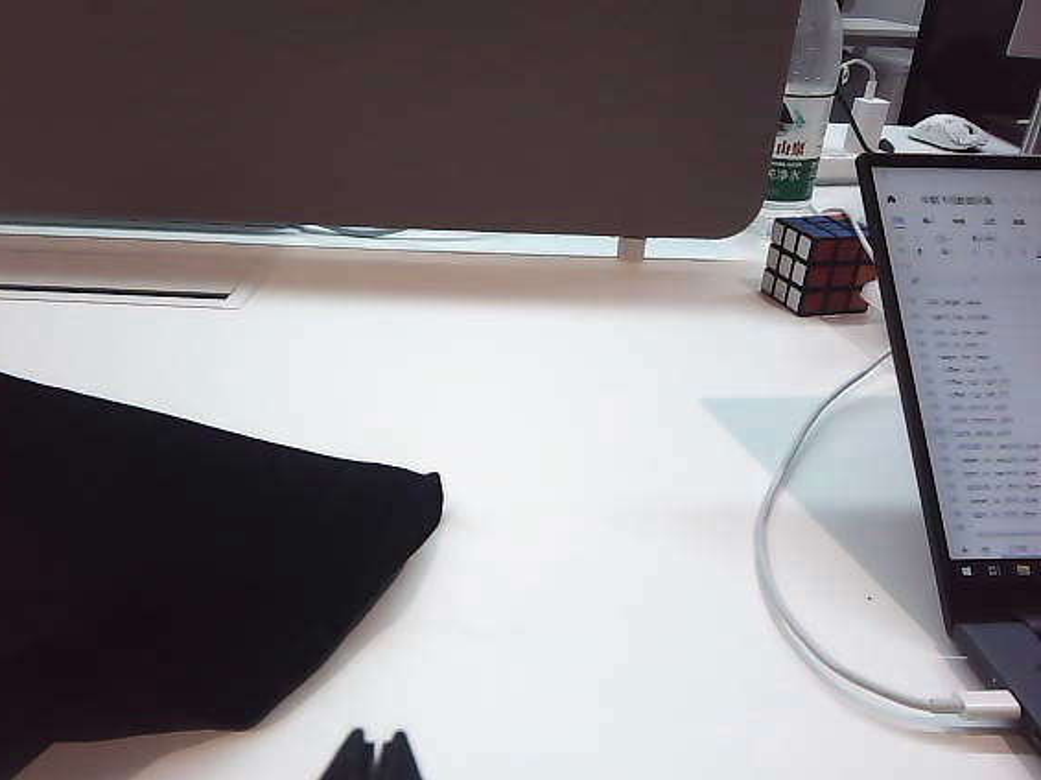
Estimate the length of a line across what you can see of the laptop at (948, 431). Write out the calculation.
Real size ≈ 20.8 cm
Edge pixels: (948, 155), (948, 635)
Size in the image = 635 - 155 = 480 px
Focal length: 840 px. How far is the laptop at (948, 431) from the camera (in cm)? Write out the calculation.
Distance from the camera = focal length × real size / size in the image = 840 × 20.8 / 480 = 36.4 cm
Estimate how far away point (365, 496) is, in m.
0.381
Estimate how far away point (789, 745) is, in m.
0.285
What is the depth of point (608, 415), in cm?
48.8
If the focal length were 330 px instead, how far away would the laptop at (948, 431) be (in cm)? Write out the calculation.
Distance from the camera = focal length × real size / size in the image = 330 × 20.8 / 480 = 14.3 cm
